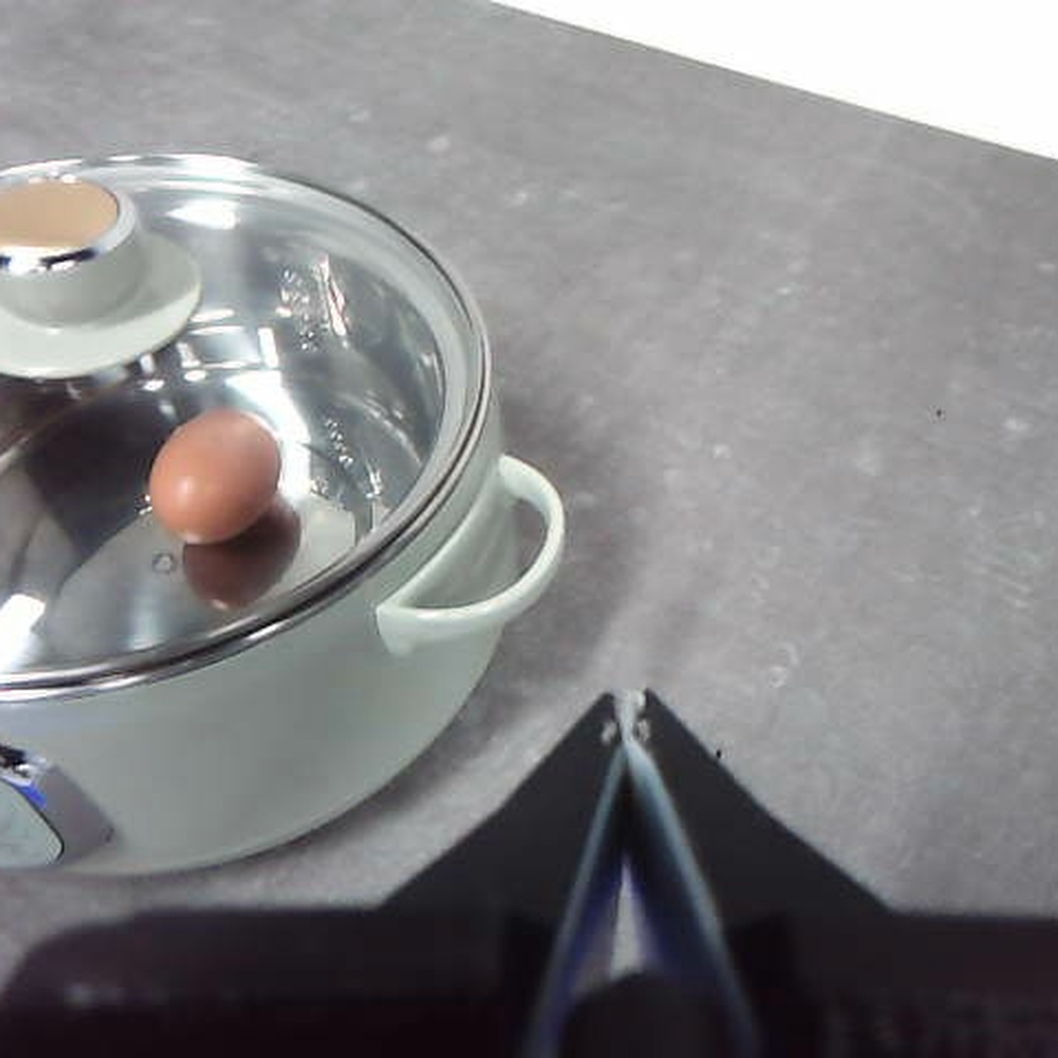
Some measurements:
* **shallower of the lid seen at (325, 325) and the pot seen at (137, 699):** The pot
